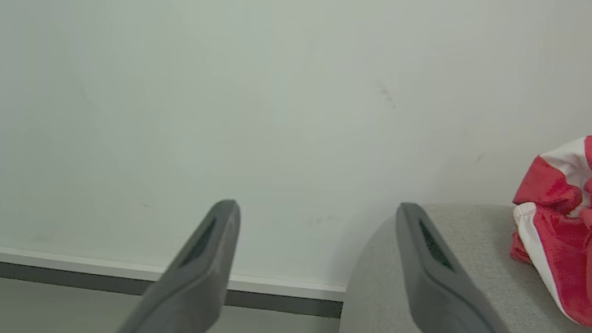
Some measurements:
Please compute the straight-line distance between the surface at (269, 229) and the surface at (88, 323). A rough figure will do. 35 cm
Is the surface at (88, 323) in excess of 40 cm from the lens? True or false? True
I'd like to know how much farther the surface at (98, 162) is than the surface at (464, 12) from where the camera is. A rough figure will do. 14 cm
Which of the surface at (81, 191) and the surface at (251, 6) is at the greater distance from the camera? The surface at (81, 191)
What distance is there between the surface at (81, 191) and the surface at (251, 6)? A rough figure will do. 41 cm
